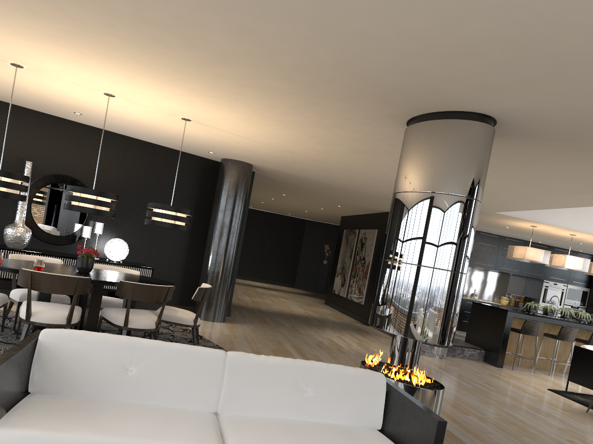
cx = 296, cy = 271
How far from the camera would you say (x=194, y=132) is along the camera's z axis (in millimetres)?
6778

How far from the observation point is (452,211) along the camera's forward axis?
4.01 metres

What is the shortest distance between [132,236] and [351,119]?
481cm

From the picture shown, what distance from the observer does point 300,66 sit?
3680mm

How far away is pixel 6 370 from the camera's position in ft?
7.09

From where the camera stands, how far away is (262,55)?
3613 mm

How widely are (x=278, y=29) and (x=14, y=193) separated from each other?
332 centimetres

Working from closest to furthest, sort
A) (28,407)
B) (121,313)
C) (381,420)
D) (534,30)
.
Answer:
(28,407)
(534,30)
(381,420)
(121,313)

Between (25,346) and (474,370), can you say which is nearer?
(25,346)

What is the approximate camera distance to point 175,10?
123 inches

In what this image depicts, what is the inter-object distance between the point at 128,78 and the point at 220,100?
0.87m

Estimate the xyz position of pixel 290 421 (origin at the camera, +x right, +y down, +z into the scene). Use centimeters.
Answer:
(-3, 83, 280)

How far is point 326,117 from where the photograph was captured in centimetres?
491

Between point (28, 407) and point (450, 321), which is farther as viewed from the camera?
point (450, 321)

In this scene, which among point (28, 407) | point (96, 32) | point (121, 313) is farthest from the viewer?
point (121, 313)

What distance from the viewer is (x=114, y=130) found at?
7779 millimetres

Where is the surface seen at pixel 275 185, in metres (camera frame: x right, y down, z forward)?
(-0.44, -1.83, 10.92)

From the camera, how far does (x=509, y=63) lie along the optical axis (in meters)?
3.01

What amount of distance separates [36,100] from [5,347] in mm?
3441

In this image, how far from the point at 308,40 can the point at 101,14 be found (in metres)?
1.41

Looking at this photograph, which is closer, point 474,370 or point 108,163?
point 108,163

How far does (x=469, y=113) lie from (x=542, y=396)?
5.04 metres

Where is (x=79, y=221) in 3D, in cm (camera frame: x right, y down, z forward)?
(-332, -75, 781)
